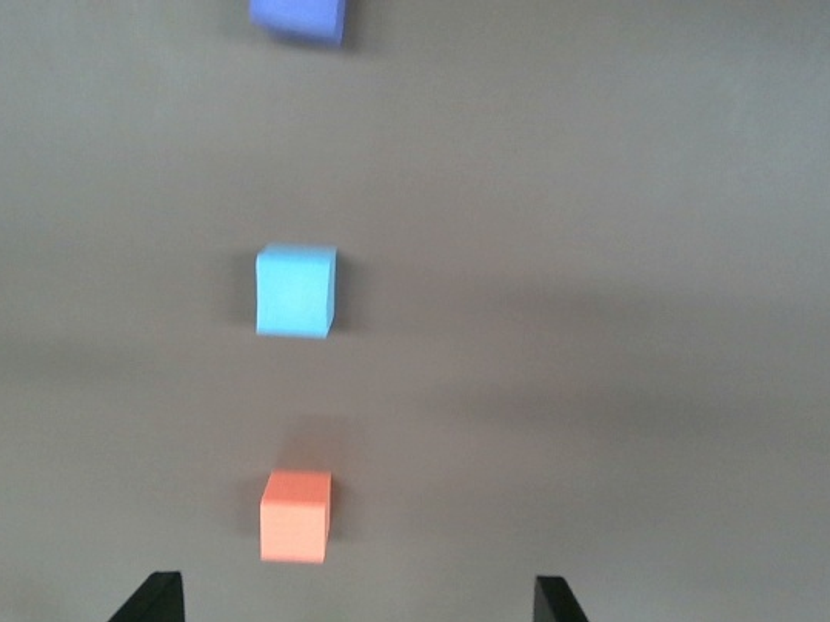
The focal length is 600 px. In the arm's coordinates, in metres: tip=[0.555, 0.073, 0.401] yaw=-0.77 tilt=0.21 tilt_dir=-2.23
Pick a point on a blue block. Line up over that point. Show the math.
Blue block: pixel (296, 276)
Where the gripper would land: (377, 297)
Gap right in the image ≈ -0.063 m
Gap up in the image ≈ 0.031 m
Image right, in the arm's axes = (cos(yaw), sin(yaw)) = (cos(-0.77), sin(-0.77)) = (0.718, -0.696)
Image up, in the arm's axes = (-sin(yaw), cos(yaw)) = (0.696, 0.718)
Move = gap right × image right + gap up × image up = -0.063 × (0.718, -0.696) + 0.031 × (0.696, 0.718) = (-0.024, 0.066) m
Goal = tip + move = (0.555, 0.073) + (-0.024, 0.066) = (0.531, 0.139) m
Distance to move = √((-0.024)² + 0.066²) = 0.070 m
Already lined up (within 0.02 m)? 0.070 ≥ 0.02, so no
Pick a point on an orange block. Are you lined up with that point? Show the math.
Orange block: pixel (296, 504)
Where the gripper would land: (377, 297)
Gap right in the image ≈ -0.079 m
Gap up in the image ≈ -0.184 m
Image right, in the arm's axes = (cos(yaw), sin(yaw)) = (cos(-0.77), sin(-0.77)) = (0.718, -0.696)
Image up, in the arm's axes = (-sin(yaw), cos(yaw)) = (0.696, 0.718)
Move = gap right × image right + gap up × image up = -0.079 × (0.718, -0.696) + (-0.184) × (0.696, 0.718) = (-0.185, -0.077) m
Goal = tip + move = (0.555, 0.073) + (-0.185, -0.077) = (0.370, -0.004) m
Distance to move = √((-0.185)² + (-0.077)²) = 0.200 m
Lined up (within 0.02 m)? 0.200 ≥ 0.02, so no
